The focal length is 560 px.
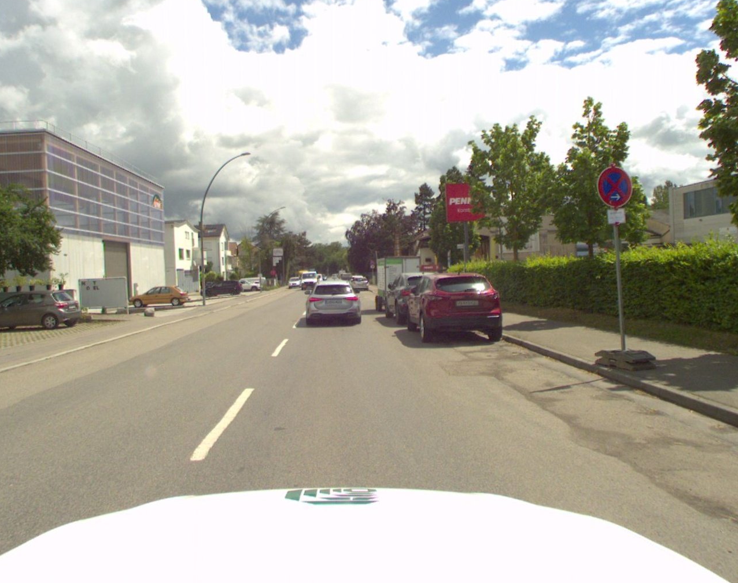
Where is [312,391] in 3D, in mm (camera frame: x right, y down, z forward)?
(-839, 1361, 7781)

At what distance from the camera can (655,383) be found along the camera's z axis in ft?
24.2

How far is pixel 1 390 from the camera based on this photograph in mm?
8562

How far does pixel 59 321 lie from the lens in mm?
20582

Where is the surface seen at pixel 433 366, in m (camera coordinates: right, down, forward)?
(1.05, 1.27, 9.89)

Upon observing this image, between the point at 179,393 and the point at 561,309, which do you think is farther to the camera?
the point at 561,309

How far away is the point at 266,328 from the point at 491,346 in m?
7.89

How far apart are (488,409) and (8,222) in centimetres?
2325

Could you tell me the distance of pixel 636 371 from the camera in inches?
321

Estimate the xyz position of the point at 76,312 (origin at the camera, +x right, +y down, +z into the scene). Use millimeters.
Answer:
(-11809, 807, 21528)

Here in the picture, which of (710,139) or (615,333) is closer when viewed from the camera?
(710,139)

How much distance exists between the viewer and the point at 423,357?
10.9 m

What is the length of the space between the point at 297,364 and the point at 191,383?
2.16 meters

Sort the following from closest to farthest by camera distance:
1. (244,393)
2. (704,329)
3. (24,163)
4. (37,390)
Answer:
(244,393)
(37,390)
(704,329)
(24,163)

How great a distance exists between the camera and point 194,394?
24.7ft

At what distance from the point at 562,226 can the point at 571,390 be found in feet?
32.0

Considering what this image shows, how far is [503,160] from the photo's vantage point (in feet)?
73.5

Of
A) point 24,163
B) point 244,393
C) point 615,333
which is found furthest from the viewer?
point 24,163

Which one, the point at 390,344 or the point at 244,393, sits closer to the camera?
the point at 244,393

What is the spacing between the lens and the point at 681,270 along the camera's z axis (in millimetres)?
11394

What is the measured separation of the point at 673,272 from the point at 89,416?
10.9m

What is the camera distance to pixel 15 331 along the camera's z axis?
832 inches

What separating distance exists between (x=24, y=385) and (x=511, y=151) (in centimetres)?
1837
